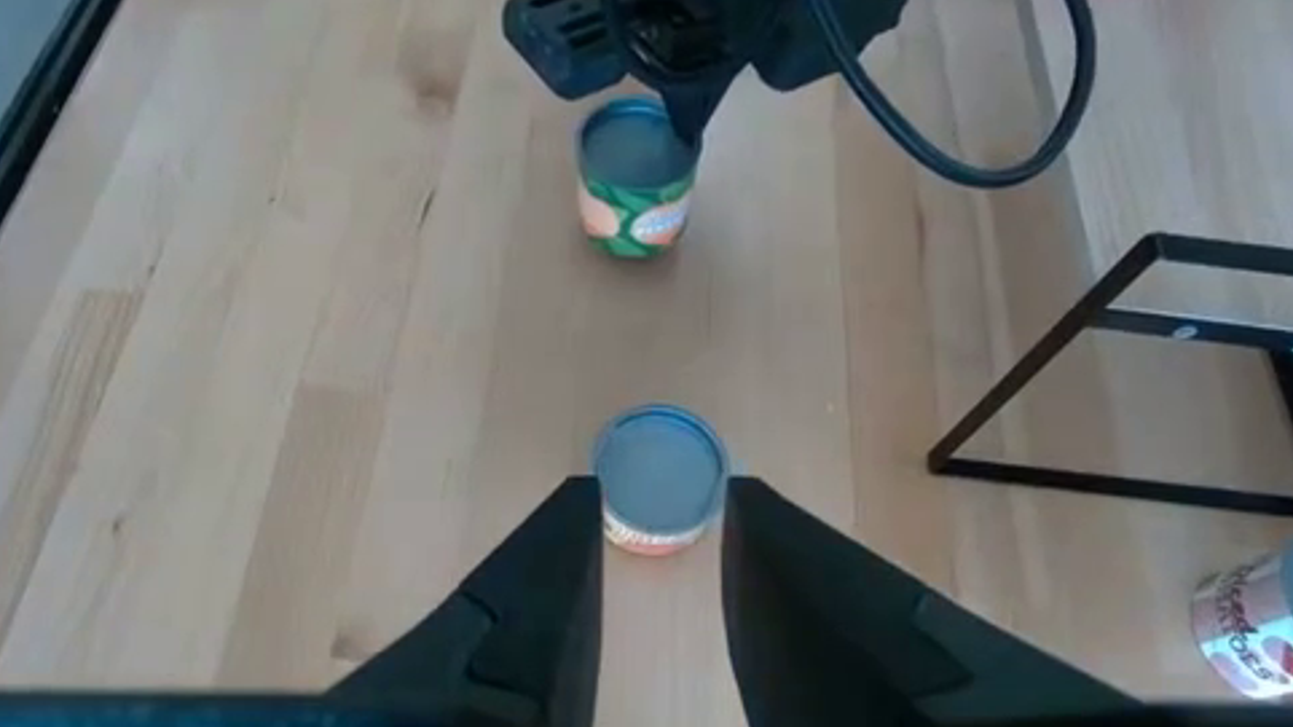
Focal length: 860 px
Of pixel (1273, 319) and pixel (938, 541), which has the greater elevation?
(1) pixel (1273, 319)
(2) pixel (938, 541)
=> (1)
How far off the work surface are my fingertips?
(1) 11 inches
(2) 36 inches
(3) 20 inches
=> (1)
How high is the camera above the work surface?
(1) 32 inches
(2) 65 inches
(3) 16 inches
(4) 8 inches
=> (3)
